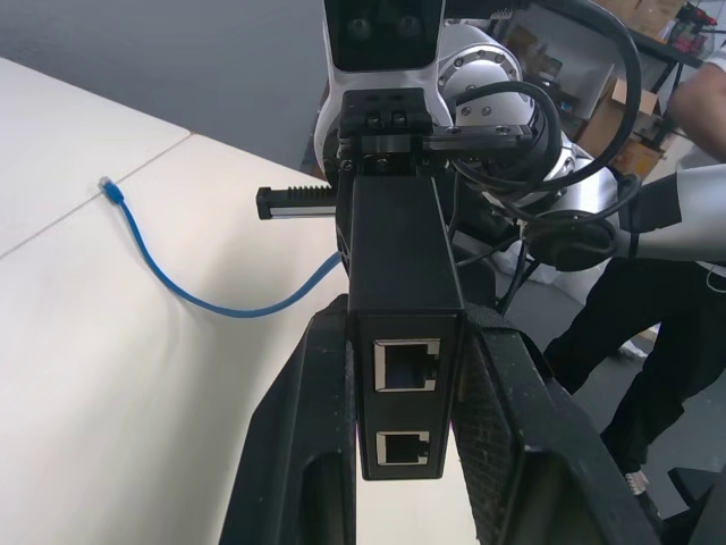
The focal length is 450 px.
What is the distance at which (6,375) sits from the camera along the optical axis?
0.254 meters

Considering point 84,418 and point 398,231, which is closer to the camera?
point 398,231

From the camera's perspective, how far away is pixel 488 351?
70 millimetres

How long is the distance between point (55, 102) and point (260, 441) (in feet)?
2.065

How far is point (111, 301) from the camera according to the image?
0.324 m

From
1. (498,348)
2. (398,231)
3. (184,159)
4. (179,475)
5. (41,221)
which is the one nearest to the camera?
(498,348)

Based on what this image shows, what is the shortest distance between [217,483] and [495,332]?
0.233m

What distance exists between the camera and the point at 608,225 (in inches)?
12.62

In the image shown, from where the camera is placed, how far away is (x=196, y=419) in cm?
27.8

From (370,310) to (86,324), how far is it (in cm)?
29.4

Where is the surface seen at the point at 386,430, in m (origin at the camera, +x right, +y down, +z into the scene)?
(0.005, 0.031, 0.089)

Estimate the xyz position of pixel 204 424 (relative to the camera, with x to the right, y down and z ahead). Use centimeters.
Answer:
(-9.9, 9.4, 27.7)

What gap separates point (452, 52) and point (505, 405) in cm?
26.2

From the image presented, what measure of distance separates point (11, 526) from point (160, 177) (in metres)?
0.362

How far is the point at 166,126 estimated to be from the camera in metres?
0.591

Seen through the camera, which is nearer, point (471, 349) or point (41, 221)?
point (471, 349)

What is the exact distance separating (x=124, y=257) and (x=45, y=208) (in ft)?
0.281

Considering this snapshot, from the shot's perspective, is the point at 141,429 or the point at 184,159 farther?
the point at 184,159

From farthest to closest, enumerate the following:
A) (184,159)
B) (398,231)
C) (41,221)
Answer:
(184,159)
(41,221)
(398,231)

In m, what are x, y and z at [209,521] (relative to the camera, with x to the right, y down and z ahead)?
(-0.082, 0.132, 0.235)

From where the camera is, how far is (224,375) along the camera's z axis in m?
0.311

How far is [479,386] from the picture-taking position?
2.80 inches

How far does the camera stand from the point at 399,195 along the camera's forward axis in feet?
0.367
